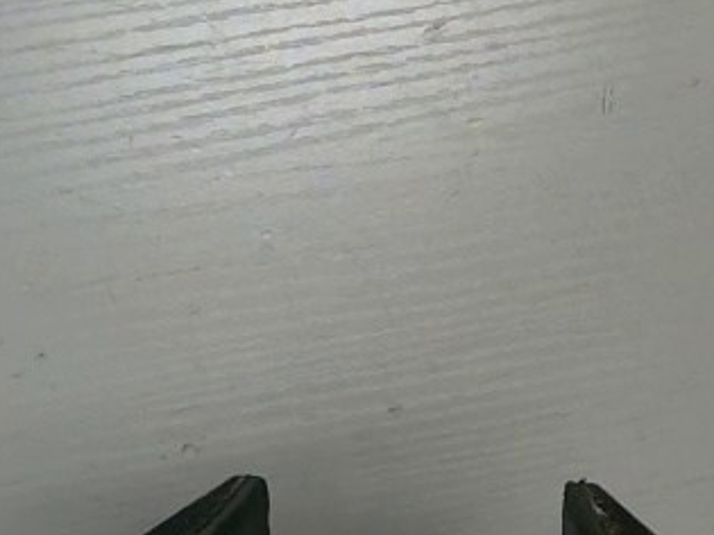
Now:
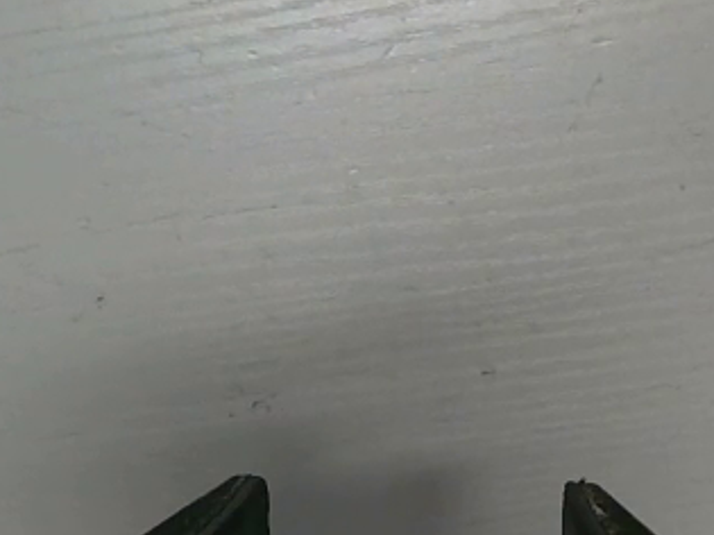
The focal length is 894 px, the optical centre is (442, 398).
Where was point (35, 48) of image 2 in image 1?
out of view
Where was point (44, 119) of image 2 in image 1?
out of view
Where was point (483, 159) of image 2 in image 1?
[381, 222]
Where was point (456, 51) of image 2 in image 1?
[352, 132]
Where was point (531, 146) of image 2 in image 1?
[421, 210]
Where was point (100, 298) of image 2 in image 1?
[41, 355]
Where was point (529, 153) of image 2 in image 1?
[419, 215]
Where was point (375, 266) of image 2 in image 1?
[289, 318]
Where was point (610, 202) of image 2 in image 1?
[492, 256]
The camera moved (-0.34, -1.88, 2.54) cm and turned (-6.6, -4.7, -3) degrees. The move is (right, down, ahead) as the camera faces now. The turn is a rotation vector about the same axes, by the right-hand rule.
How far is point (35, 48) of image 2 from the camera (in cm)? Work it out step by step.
Same point in image 1: out of view, so can't triangulate
Depth ≈ 18.4 cm
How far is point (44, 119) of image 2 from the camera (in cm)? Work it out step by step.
Same point in image 1: out of view, so can't triangulate
Depth ≈ 18.8 cm
